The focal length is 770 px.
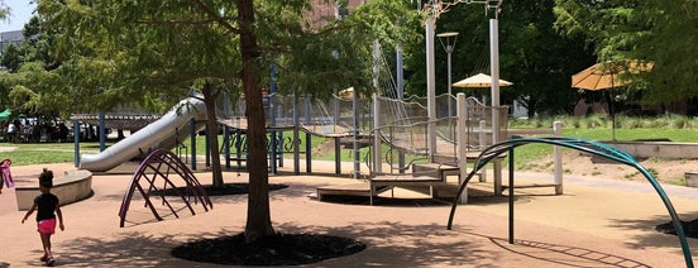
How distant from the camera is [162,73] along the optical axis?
378 inches

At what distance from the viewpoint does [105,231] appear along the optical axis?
1099 centimetres

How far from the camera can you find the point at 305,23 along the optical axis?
10012mm

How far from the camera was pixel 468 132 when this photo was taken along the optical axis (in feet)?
53.1

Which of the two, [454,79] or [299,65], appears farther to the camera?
[454,79]

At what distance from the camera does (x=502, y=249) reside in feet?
30.3

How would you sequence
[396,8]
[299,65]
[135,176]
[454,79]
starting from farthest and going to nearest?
[454,79] > [135,176] > [396,8] > [299,65]

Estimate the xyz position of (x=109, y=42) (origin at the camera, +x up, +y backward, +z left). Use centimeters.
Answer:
(126, -1055, 329)

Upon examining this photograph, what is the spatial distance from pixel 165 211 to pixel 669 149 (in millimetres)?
13220

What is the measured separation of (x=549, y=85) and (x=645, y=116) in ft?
28.4

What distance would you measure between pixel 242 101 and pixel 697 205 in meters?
12.7

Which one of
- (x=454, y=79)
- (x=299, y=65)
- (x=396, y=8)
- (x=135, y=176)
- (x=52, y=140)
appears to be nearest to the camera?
(x=299, y=65)

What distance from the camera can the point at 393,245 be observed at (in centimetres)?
951

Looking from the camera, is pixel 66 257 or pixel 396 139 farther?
pixel 396 139

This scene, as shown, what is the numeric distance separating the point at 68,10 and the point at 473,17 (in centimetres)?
2942

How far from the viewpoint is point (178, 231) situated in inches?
427

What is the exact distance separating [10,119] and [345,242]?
52628 mm

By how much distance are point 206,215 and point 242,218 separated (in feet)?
2.47

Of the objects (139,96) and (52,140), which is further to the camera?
(52,140)

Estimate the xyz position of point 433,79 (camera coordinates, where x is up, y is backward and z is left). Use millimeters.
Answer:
(1152, -16074, -1761)

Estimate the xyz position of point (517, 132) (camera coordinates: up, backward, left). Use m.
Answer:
(0.06, -23.41, -5.14)

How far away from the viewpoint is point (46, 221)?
332 inches

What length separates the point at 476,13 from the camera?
37.0 meters
